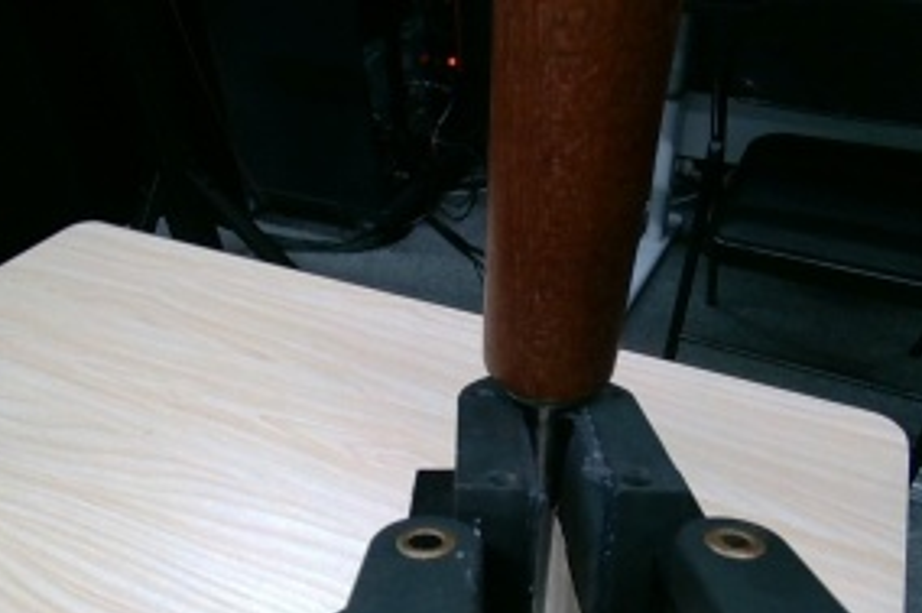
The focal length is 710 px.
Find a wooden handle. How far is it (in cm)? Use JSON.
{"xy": [582, 50], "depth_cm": 7.1}
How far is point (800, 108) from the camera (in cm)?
94.1
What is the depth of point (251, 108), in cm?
147.2
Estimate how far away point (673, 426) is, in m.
0.470
